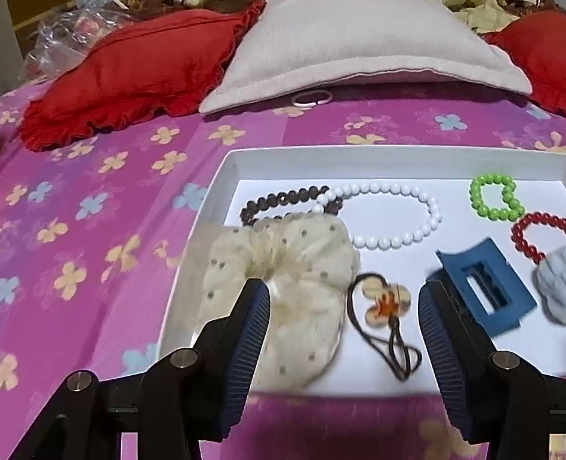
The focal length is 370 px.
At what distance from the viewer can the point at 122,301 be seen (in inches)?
10.43

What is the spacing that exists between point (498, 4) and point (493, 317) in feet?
3.296

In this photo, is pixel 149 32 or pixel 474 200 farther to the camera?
pixel 149 32

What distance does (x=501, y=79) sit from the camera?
14.74 inches

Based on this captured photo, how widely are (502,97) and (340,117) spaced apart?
0.226 m

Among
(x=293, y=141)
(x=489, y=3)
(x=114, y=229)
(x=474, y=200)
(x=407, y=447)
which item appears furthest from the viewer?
(x=489, y=3)

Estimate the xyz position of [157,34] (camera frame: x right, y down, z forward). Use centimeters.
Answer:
(-20.0, -28.4, 47.5)

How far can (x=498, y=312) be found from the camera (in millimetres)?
191

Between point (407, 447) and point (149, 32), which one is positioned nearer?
point (407, 447)

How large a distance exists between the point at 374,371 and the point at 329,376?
0.027 meters

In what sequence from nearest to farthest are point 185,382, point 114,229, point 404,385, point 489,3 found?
point 185,382 → point 404,385 → point 114,229 → point 489,3

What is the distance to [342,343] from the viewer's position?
0.723ft

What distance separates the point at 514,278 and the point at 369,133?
233 mm

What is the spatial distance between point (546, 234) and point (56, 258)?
17.46 inches

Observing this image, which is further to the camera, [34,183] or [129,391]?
[34,183]

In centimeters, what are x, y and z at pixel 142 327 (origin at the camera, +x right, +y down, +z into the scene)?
(-10.3, 7.1, 24.8)

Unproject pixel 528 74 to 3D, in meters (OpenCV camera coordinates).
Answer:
(0.351, -0.225, 0.414)

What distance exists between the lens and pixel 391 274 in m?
0.252

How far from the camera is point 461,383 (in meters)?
0.072

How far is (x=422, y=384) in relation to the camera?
19.4 centimetres

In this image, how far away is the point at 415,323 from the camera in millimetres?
222

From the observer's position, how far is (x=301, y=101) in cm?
44.3

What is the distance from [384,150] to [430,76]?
0.593 feet
